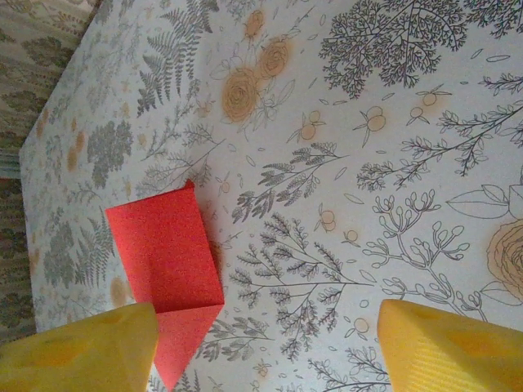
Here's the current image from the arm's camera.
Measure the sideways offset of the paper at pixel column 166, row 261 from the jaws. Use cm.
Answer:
8.3 cm to the left
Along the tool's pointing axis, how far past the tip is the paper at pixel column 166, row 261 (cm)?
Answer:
15.6 cm
